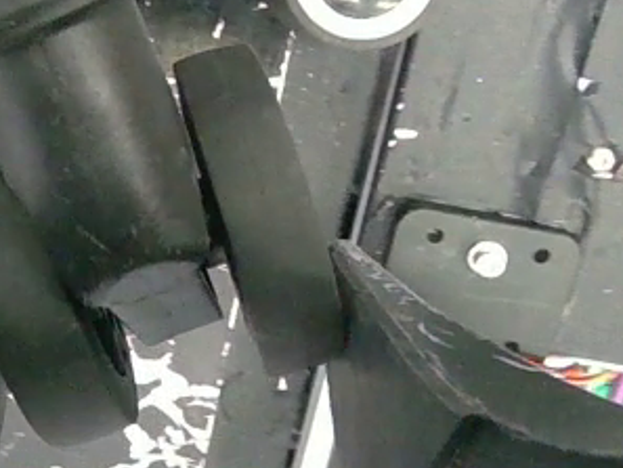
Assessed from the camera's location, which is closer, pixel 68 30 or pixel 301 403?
pixel 68 30

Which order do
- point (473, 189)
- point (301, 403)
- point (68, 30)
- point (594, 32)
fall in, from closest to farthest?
point (68, 30) → point (594, 32) → point (473, 189) → point (301, 403)

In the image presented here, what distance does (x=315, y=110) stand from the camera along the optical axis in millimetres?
312

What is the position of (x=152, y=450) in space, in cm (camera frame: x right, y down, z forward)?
(-7.2, 9.6, 37.0)

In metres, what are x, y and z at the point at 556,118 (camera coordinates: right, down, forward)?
(0.088, -0.043, 0.312)

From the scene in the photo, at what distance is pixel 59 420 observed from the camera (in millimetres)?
119

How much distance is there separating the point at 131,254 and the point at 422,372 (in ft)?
0.126

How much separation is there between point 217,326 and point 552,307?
13.3cm

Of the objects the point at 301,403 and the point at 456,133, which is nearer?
the point at 456,133

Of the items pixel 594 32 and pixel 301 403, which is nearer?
pixel 594 32

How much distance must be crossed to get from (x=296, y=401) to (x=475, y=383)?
0.929 ft

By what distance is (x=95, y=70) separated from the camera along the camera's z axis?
9.5cm

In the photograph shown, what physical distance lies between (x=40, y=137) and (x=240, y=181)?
0.028 metres

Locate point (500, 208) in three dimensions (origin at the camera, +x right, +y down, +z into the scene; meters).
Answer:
(0.070, -0.010, 0.326)

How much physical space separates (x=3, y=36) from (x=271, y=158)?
41mm

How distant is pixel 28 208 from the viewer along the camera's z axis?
0.103 m

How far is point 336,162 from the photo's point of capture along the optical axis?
1.053ft

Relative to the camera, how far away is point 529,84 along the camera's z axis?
307 millimetres

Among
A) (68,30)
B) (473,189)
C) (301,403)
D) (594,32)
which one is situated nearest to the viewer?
(68,30)

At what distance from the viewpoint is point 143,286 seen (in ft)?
0.360

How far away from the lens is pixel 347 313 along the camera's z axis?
4.91 inches

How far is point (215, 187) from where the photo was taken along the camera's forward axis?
0.364ft

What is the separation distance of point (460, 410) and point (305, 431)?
0.981 ft
